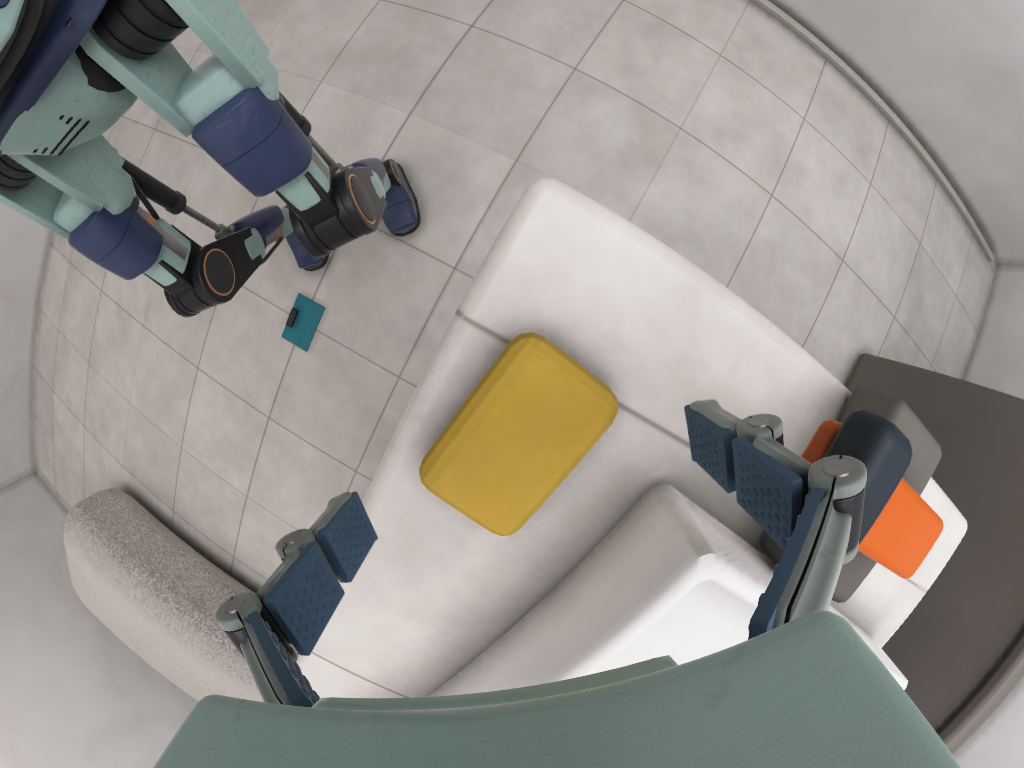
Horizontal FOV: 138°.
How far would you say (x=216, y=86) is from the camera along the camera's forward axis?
0.252m

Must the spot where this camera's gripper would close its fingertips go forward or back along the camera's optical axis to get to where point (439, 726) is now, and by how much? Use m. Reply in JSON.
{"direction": "back", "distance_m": 0.130}

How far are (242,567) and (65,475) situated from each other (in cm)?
118.8

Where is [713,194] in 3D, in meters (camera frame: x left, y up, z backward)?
(-0.503, 0.473, -0.905)

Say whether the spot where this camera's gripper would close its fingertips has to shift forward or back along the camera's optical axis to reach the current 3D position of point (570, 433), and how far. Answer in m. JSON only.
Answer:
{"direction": "forward", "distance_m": 0.033}

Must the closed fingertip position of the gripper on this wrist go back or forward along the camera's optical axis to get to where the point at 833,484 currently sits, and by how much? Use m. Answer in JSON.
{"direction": "back", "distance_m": 0.089}

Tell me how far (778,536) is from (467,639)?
0.243 metres

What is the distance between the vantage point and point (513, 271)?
0.211 meters

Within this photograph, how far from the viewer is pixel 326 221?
0.480 m

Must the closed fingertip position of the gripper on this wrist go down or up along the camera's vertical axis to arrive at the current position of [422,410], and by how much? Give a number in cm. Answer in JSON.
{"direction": "up", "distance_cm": 2.4}

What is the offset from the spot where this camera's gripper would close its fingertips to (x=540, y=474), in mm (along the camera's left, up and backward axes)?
(-10, -6, -38)

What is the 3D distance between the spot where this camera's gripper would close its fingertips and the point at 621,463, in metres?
0.088

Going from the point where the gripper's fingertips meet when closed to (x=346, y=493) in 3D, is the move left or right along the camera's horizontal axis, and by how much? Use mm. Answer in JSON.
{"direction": "left", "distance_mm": 74}

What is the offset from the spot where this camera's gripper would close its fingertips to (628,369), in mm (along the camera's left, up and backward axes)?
(-58, 46, -54)

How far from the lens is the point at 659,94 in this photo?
852 millimetres

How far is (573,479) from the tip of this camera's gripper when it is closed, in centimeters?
7.7

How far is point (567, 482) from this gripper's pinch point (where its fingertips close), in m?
0.076

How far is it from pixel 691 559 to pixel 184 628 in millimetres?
1450

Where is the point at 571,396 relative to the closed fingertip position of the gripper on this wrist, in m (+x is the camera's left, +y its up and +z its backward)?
(-0.023, 0.032, -0.029)

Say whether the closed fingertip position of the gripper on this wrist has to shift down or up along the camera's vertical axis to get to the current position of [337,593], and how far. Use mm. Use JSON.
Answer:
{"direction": "down", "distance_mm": 36}
